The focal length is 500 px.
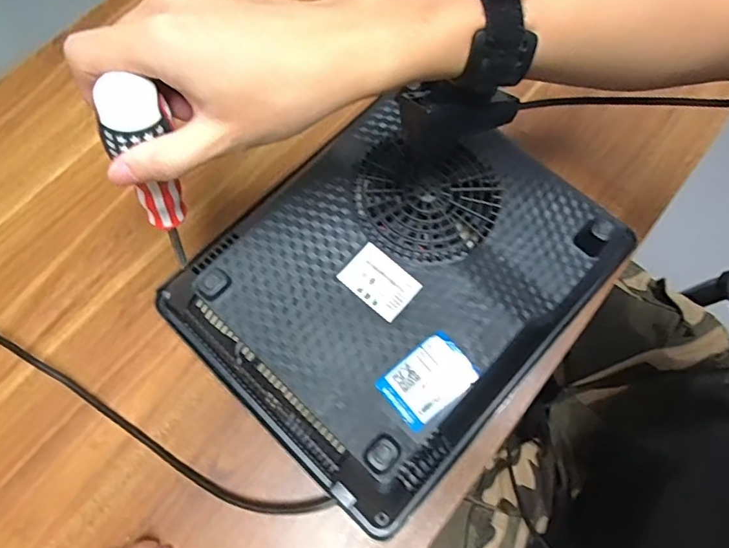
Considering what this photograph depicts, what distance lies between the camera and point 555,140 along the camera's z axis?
1.632ft

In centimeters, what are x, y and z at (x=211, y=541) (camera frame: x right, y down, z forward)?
(-11.7, 20.3, 38.4)

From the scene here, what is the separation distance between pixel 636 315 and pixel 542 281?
27.0 cm

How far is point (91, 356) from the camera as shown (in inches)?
16.73

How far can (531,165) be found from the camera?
0.45 m

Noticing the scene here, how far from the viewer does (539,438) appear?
0.59 metres

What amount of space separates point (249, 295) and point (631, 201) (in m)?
0.38

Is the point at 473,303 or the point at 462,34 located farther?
the point at 473,303

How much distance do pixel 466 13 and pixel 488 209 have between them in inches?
7.90

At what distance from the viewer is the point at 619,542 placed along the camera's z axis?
0.48 meters

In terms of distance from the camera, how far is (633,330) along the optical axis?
611 mm

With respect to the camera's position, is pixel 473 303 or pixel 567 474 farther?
pixel 567 474

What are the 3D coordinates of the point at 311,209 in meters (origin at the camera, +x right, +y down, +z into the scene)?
(-0.044, -0.054, 0.417)

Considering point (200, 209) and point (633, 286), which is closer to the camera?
point (200, 209)

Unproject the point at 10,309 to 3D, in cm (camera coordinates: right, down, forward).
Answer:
(-30.9, 3.1, 43.7)

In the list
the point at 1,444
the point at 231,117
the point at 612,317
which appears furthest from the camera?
the point at 612,317

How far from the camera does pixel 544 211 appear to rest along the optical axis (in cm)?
43.6

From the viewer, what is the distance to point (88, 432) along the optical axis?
405mm

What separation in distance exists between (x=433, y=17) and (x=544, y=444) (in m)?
0.50

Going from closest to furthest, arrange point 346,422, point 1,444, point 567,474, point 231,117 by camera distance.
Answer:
point 231,117, point 346,422, point 1,444, point 567,474

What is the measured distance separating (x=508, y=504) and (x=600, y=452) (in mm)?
113

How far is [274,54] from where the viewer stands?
229 millimetres

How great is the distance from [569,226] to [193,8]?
0.34 meters
